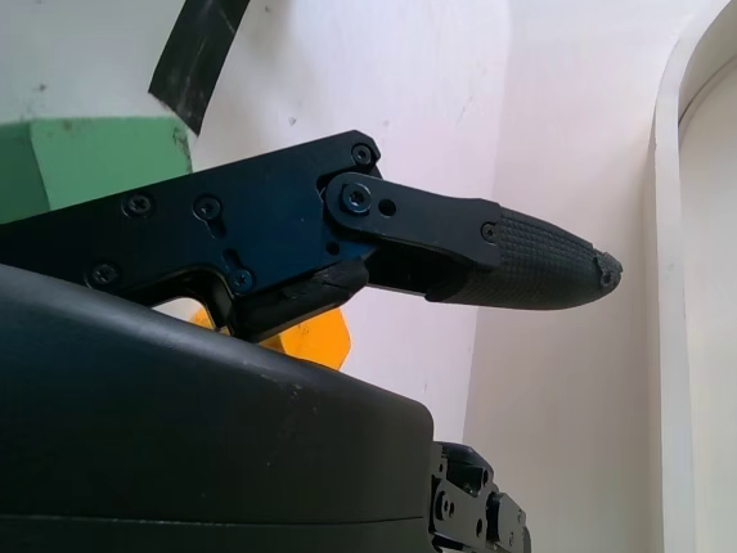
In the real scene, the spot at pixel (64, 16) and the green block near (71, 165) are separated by 0.072 metres, point to point.
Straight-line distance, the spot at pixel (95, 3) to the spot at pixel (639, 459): 0.725 metres.
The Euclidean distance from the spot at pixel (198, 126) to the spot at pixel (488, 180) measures 0.639 metres.
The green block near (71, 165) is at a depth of 0.130 metres.
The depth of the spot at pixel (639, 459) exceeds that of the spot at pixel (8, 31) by 0.485 metres.
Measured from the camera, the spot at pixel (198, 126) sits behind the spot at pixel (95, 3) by 0.040 metres.
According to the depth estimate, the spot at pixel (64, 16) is 0.168 metres from the camera.
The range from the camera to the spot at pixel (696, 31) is 0.828 metres.
